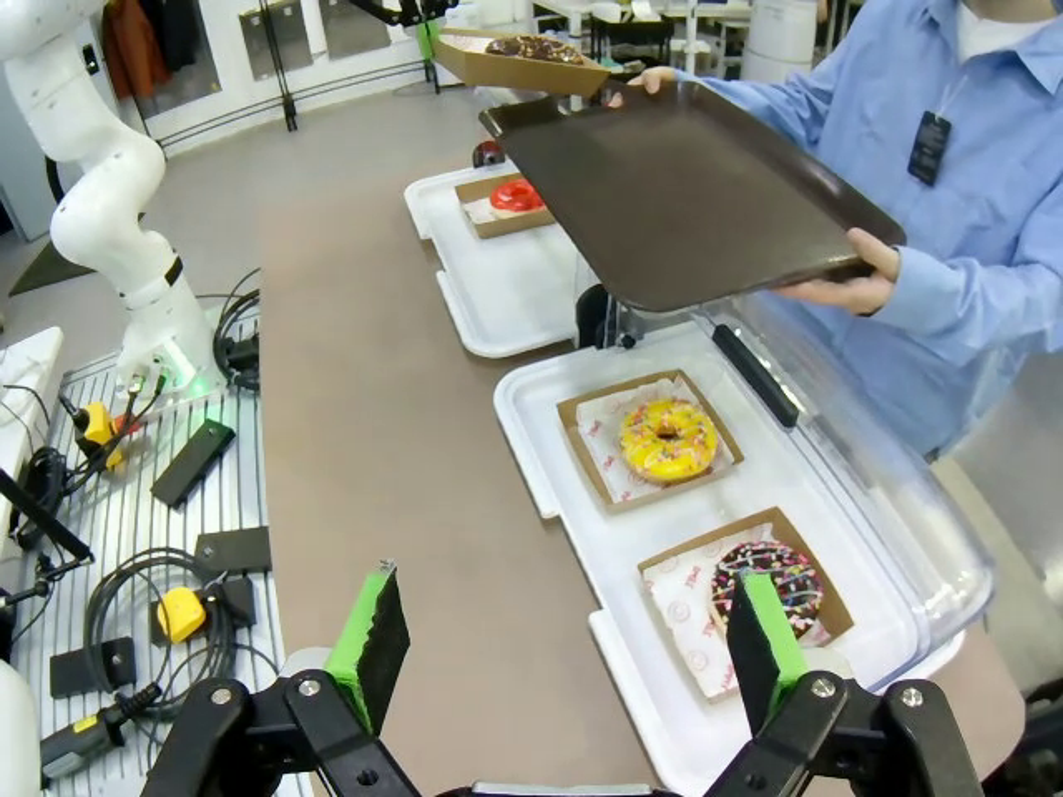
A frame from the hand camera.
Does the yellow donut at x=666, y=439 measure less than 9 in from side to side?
yes
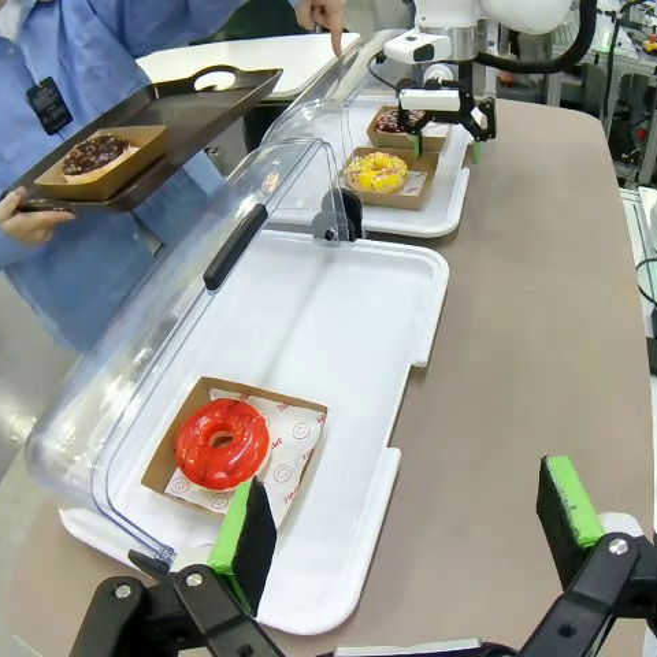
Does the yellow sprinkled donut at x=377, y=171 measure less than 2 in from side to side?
no
